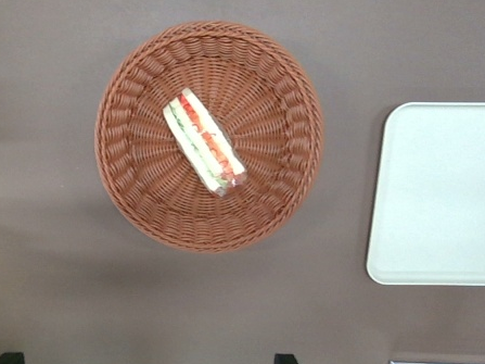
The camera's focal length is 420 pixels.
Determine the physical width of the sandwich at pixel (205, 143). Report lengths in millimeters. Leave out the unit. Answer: 51
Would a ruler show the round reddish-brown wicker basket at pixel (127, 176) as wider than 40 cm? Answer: No
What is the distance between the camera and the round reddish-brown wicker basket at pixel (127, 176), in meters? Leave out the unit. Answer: 0.585
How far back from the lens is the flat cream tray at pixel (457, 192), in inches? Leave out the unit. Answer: 23.6
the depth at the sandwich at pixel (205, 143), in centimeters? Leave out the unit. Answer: 49.7
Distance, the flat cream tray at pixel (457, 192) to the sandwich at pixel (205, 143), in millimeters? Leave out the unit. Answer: 385
